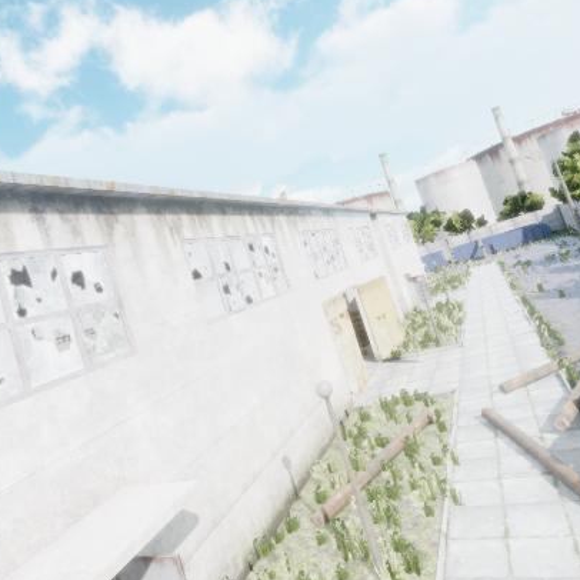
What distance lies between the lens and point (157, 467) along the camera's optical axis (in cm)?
817

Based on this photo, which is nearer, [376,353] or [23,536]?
[23,536]

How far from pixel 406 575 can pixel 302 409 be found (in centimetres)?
585

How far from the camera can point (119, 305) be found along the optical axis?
8302 mm

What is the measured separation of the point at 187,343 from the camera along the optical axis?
9793mm

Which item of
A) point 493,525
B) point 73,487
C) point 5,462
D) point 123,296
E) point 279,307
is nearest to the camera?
point 5,462

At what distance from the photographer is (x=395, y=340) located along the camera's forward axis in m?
24.5

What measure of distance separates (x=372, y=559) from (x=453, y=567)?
1478mm

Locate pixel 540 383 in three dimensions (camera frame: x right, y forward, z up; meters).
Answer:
(7.59, 15.11, -2.76)

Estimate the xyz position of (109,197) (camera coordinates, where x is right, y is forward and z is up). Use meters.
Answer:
(-3.60, 8.64, 1.84)

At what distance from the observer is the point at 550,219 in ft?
218

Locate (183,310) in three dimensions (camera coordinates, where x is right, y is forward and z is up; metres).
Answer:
(-2.37, 9.94, -0.42)

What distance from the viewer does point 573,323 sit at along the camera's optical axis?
67.1ft

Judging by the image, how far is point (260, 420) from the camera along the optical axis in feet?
38.4

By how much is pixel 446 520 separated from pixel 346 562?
80.9 inches

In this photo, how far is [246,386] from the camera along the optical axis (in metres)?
11.5

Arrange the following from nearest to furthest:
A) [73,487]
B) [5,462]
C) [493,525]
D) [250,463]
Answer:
1. [5,462]
2. [73,487]
3. [493,525]
4. [250,463]

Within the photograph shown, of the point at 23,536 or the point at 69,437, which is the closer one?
the point at 23,536

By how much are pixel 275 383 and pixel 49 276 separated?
12607 millimetres

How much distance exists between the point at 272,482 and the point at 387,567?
362 cm

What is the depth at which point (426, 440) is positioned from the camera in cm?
1345

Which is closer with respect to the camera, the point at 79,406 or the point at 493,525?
the point at 79,406

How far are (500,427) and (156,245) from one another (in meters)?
9.63
